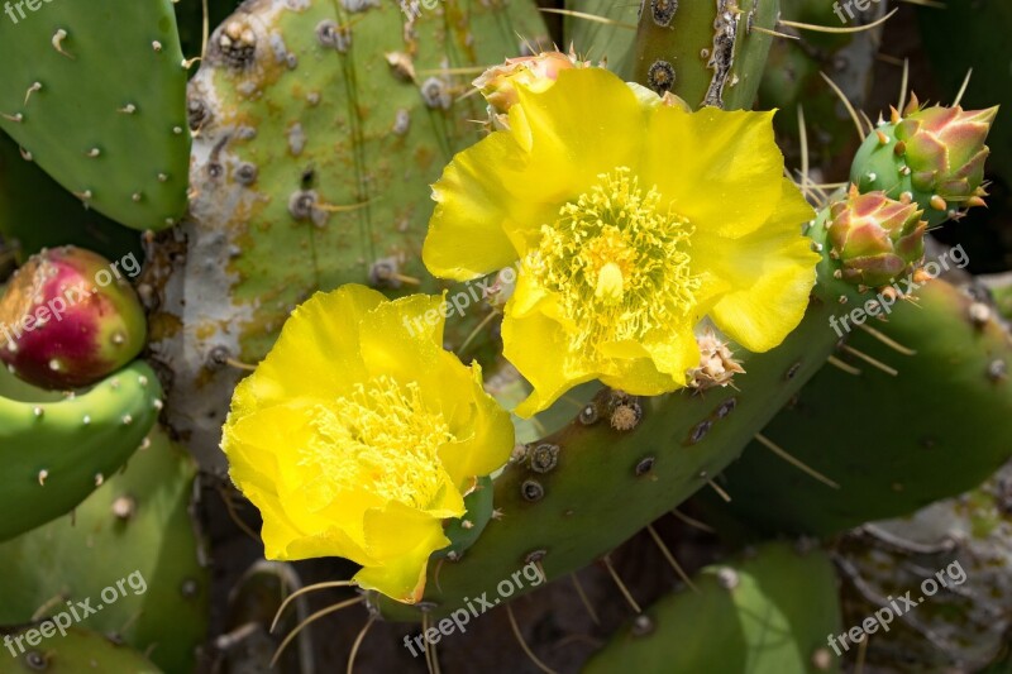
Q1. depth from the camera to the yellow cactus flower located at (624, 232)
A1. 13.0 inches

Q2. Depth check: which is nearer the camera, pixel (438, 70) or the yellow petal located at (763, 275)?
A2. The yellow petal located at (763, 275)

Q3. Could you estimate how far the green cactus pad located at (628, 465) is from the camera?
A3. 14.7 inches

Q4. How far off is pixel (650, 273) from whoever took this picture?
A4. 13.1 inches

